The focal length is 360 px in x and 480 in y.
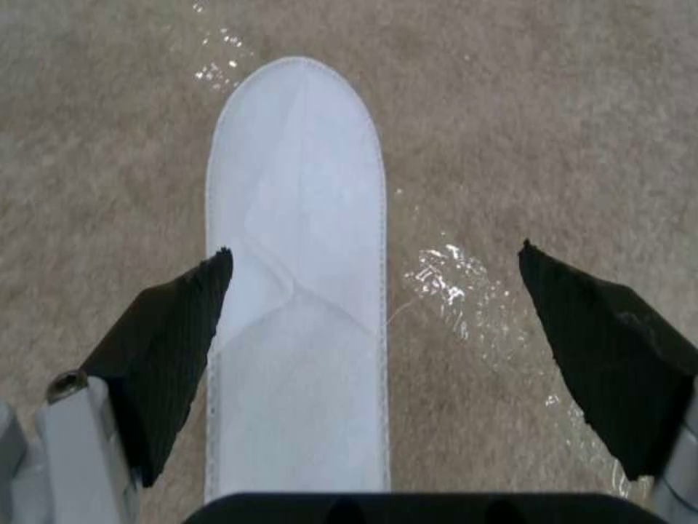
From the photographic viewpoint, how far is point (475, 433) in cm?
19.3

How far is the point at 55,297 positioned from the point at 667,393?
0.255 m

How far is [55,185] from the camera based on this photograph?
0.707 ft

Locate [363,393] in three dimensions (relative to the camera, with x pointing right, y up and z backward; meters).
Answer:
(0.007, -0.052, -0.188)

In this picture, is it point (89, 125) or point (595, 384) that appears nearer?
point (595, 384)

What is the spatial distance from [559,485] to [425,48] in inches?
9.88

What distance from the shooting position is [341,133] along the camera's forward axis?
24.5 cm

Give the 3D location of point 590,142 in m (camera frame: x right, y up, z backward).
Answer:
(0.191, 0.072, -0.279)

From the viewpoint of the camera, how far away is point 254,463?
0.168m

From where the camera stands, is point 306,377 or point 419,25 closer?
point 306,377

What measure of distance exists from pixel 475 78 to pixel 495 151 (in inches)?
2.21

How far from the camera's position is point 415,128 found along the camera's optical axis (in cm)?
26.4

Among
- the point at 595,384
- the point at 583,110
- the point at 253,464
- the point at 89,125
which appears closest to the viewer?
the point at 595,384

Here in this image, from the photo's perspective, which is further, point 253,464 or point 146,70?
point 146,70

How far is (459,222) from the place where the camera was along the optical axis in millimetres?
240

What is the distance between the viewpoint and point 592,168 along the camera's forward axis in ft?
0.883

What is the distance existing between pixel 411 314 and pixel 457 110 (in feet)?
0.443

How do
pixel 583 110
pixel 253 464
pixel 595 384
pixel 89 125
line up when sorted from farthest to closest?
pixel 583 110
pixel 89 125
pixel 253 464
pixel 595 384

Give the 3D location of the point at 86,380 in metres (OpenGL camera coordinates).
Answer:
(-0.052, -0.017, -0.069)

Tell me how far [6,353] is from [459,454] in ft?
0.777

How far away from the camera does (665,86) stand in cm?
31.1

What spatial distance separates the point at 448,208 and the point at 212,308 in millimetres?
177

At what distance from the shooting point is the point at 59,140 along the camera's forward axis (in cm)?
22.6
